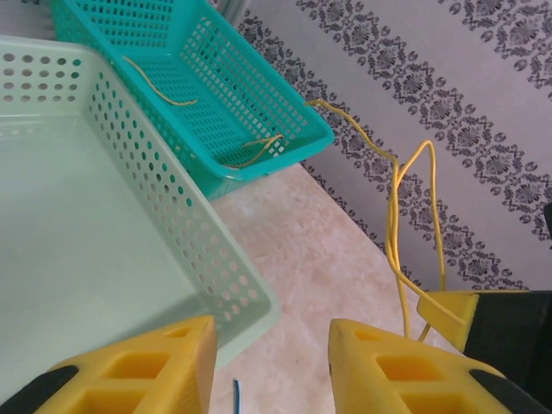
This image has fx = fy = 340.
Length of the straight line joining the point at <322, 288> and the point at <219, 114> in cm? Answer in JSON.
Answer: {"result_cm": 31.8}
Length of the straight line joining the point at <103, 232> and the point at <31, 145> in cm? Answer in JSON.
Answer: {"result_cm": 11.9}
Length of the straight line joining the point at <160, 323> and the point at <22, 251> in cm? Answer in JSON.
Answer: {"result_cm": 12.7}
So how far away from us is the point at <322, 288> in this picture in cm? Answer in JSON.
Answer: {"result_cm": 44.2}
